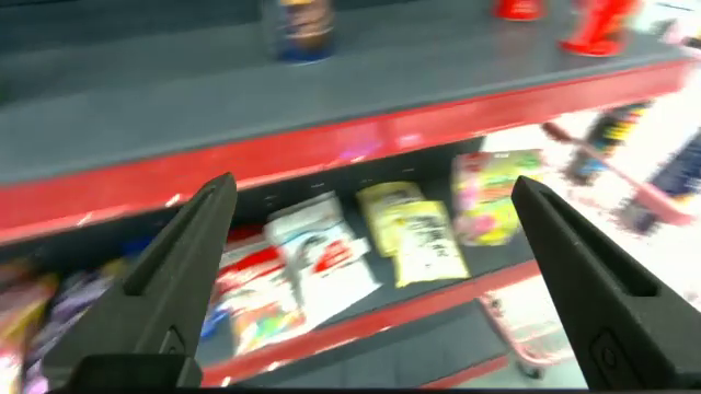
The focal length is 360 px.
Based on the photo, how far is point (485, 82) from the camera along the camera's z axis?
1.217 ft

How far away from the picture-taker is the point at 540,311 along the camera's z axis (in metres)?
1.162

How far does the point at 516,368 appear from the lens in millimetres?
1054

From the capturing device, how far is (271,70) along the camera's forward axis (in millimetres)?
409

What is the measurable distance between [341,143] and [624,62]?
13.37 inches

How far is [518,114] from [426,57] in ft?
0.408

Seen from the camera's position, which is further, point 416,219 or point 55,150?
point 416,219

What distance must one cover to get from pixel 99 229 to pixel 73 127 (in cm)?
43.4

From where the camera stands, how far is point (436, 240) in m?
0.716

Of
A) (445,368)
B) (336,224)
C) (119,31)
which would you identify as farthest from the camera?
(445,368)

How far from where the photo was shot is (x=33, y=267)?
2.208 ft

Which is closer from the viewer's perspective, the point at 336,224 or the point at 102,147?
the point at 102,147

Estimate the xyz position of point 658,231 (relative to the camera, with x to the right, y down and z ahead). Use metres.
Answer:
(0.489, 0.045, 0.566)

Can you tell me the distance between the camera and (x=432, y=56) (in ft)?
1.387

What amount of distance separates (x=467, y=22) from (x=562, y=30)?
125 mm

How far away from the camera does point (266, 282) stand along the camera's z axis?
2.075ft

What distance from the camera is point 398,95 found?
13.94 inches

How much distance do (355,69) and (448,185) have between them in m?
0.524

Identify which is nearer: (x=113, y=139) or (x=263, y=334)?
(x=113, y=139)

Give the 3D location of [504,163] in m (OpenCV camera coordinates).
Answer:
(0.279, -0.071, 0.649)

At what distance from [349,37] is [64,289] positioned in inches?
26.44

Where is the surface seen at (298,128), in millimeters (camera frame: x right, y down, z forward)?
(-46, -67, 323)

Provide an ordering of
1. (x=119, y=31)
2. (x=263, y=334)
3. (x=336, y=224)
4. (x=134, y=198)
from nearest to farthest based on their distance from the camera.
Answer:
1. (x=134, y=198)
2. (x=119, y=31)
3. (x=263, y=334)
4. (x=336, y=224)
